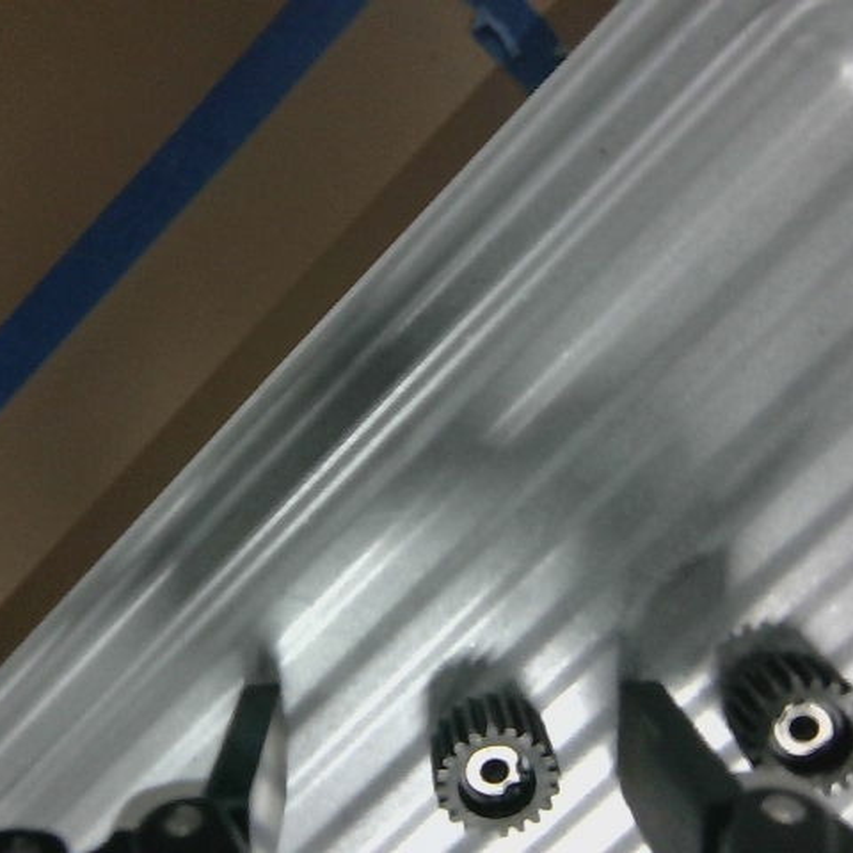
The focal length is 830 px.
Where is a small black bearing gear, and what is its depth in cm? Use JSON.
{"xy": [493, 754], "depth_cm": 14.1}
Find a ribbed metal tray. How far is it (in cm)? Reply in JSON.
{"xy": [622, 416], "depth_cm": 14.1}
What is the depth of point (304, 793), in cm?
15.3
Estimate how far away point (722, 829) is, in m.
0.105
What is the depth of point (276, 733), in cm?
13.9
